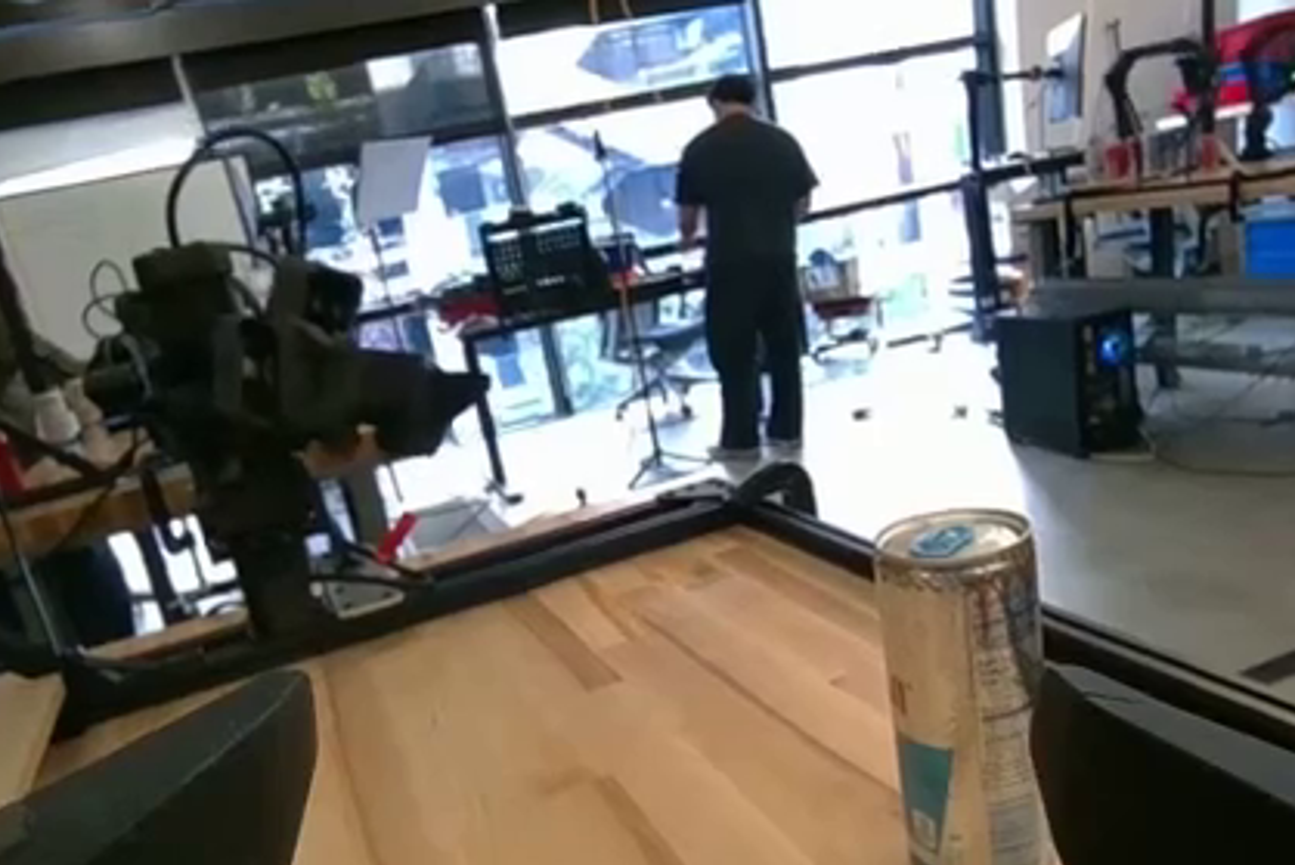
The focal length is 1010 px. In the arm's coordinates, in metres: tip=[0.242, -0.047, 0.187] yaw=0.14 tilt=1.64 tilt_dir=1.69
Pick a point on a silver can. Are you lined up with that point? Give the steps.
Silver can: at (955, 556)
Spot straight below the gripper: below the picture
Gap right in the picture: about 0.094 m
Gap up in the picture: about 0.212 m
Picture right, in the arm's axes = (cos(yaw), sin(yaw)) = (cos(0.14), sin(0.14)) = (0.990, 0.140)
Picture up, in the arm's axes = (-sin(yaw), cos(yaw)) = (-0.140, 0.990)
Move = gap right * picture right + gap up * picture up = 0.094 * (0.990, 0.140) + 0.212 * (-0.140, 0.990) = (0.063, 0.223) m
Goal = tip + move = (0.242, -0.047) + (0.063, 0.223) = (0.305, 0.176) m
Length of the move = sqrt(0.063^2 + 0.223^2) = 0.232 m
Lined up (within 0.02 m)? 0.232 >= 0.02, so no
